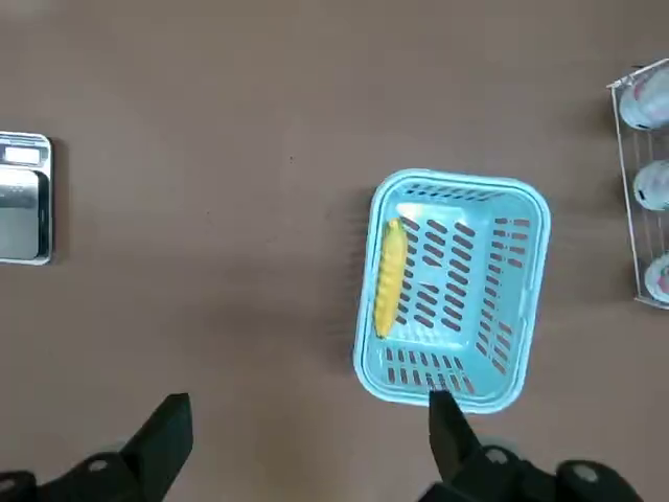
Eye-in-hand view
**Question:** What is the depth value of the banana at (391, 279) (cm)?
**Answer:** 57.6 cm

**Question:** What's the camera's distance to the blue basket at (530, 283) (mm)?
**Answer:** 460 mm

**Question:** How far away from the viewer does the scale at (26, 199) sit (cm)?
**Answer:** 62.7 cm

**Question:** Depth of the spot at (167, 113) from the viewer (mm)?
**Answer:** 620 mm

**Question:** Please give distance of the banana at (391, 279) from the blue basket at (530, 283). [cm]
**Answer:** 18.5 cm

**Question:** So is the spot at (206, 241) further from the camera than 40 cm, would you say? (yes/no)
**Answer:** yes

